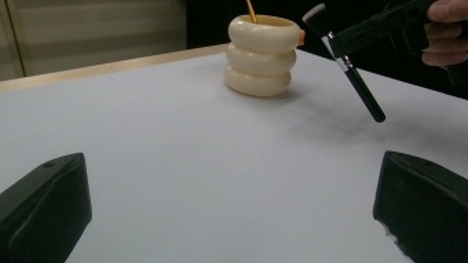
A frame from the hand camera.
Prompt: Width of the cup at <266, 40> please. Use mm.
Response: 96 mm

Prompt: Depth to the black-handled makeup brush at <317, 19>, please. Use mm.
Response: 317 mm

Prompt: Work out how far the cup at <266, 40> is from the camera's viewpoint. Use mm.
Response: 385 mm

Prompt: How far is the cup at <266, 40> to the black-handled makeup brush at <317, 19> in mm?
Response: 79 mm

